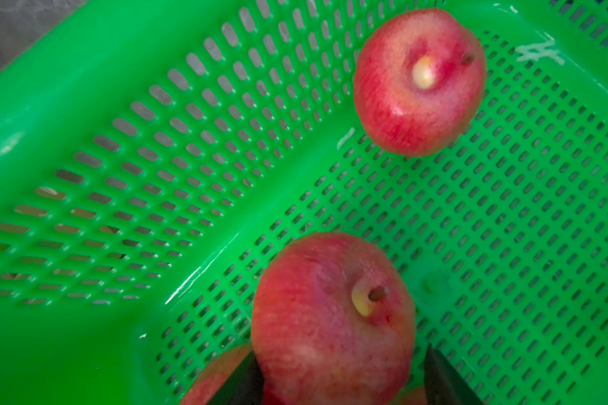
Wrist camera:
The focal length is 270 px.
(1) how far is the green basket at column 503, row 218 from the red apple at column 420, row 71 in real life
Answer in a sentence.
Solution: Going straight from the red apple at column 420, row 71 to the green basket at column 503, row 218 covers 9.2 cm.
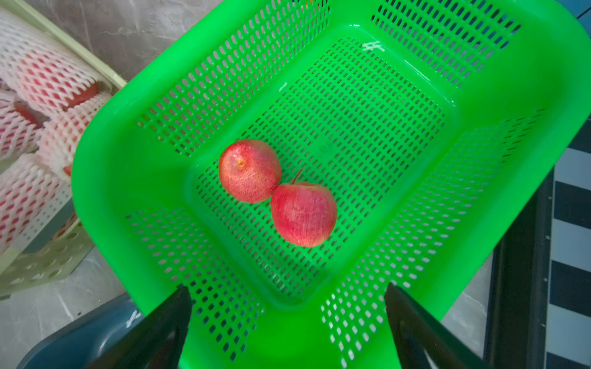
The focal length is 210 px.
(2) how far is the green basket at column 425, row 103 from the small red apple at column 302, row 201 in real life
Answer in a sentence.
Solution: Going straight from the small red apple at column 302, row 201 to the green basket at column 425, row 103 covers 20.6 cm.
